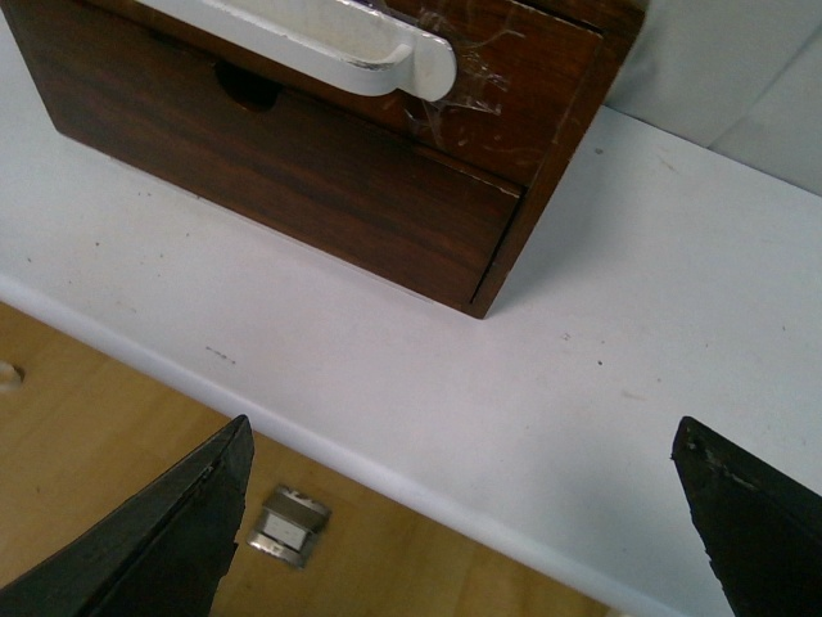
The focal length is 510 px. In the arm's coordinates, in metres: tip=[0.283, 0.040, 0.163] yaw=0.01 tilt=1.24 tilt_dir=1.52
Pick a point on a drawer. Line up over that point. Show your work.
Drawer: at (540, 77)
Going straight down, the gripper lands at: (355, 616)
Gap right in the image ≈ 0.047 m
Gap up in the image ≈ 0.172 m
Image right, in the arm's axes = (cos(yaw), sin(yaw)) = (cos(0.01), sin(0.01)) = (1.000, 0.010)
Image up, in the arm's axes = (-sin(yaw), cos(yaw)) = (-0.010, 1.000)
Move = gap right × image right + gap up × image up = 0.047 × (1.000, 0.010) + 0.172 × (-0.010, 1.000) = (0.045, 0.172) m
Target = tip + move = (0.283, 0.040) + (0.045, 0.172) = (0.328, 0.212) m
Distance to move = √(0.045² + 0.172²) = 0.178 m
Lined up before the move (within 0.02 m)? 0.178 ≥ 0.02, so no
